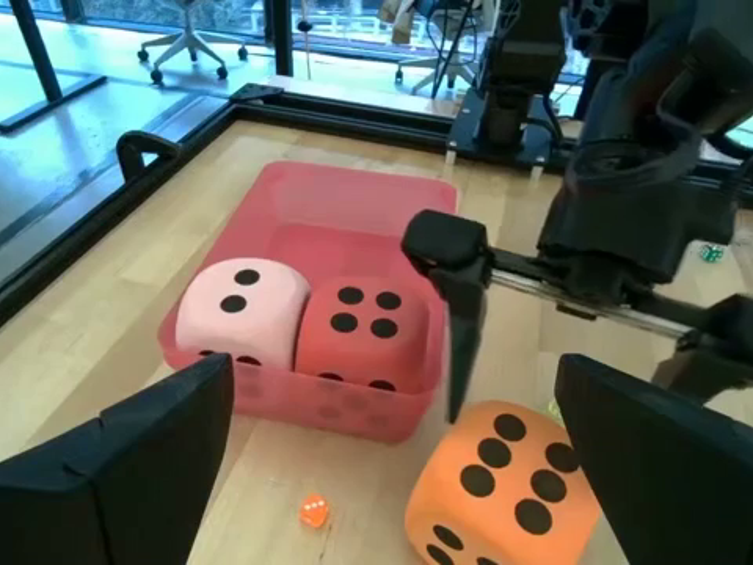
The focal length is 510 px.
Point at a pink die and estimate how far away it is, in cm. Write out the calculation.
Pixel: (247, 295)
Opposite edges: (184, 296), (298, 320)
Size in the image = √((298 - 184)² + (320 - 296)²) = 116 px
True size ≈ 7.7 cm
Distance = focal length · true size / size in the image = 510 · 7.7 / 116 = 33.9 cm
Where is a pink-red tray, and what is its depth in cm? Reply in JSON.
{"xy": [319, 220], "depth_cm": 52.3}
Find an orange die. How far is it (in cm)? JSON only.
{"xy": [312, 507], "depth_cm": 30.7}
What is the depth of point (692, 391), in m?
0.246
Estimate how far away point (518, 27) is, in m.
0.534
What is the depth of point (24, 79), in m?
2.881
